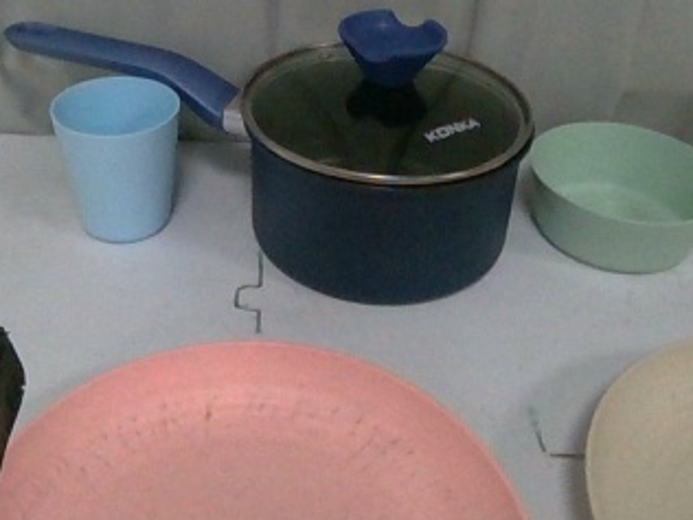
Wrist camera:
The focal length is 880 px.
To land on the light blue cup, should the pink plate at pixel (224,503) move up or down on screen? up
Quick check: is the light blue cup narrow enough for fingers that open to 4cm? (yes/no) no
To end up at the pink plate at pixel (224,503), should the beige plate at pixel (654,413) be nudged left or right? left
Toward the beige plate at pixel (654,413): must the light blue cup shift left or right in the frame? right
